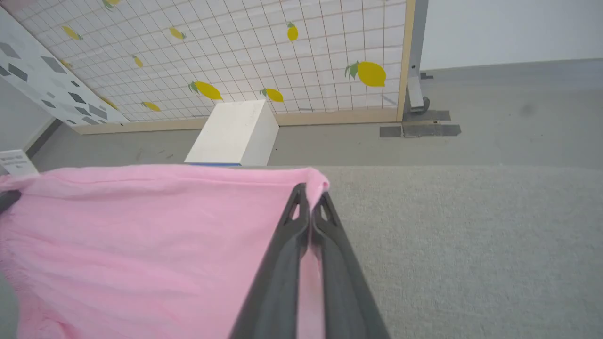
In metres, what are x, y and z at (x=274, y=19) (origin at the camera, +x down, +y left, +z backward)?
(-0.392, 0.070, -0.609)

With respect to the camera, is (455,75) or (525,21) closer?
(525,21)

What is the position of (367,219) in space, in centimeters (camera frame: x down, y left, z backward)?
(6.2, -7.9, -27.9)

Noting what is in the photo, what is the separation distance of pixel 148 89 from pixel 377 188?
1.004m

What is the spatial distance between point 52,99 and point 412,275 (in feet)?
5.504

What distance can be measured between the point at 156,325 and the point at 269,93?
2.456 feet

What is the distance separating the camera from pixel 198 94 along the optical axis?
89.5cm

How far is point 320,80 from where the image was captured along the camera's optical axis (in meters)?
0.738

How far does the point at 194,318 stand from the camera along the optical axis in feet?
0.600

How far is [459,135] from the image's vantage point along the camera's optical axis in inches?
29.20

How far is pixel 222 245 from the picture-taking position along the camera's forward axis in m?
0.192

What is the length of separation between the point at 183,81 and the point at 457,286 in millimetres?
964

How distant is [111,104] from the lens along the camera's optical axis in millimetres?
1056

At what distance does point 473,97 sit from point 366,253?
83.2cm

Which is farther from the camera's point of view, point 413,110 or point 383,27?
point 413,110

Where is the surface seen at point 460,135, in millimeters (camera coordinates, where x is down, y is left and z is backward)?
(-102, -507, -739)

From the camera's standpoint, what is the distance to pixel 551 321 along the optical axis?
0.186 m

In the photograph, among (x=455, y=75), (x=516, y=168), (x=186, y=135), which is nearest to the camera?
(x=516, y=168)

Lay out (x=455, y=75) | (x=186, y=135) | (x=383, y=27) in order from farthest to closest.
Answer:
(x=186, y=135) → (x=455, y=75) → (x=383, y=27)

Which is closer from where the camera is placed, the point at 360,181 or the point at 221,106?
the point at 360,181

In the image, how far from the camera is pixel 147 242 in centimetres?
20.7

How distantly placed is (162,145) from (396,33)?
1066 millimetres

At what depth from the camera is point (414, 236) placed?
25.6 cm
